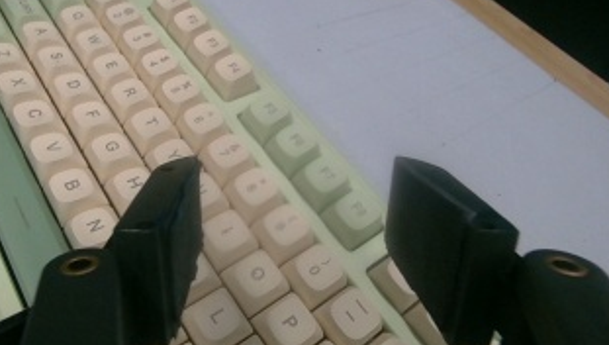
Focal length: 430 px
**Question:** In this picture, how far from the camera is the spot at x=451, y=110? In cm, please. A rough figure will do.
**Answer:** Somewhere near 29 cm.

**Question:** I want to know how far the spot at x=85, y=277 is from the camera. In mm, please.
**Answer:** Approximately 63 mm.

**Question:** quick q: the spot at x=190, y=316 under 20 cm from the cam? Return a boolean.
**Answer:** True

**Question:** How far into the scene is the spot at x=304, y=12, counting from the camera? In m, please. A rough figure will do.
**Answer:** Approximately 0.31 m.

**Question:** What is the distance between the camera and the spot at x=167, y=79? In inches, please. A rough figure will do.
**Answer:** 7 in or so.

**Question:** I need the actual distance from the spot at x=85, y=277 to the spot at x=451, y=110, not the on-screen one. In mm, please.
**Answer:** They're about 263 mm apart.

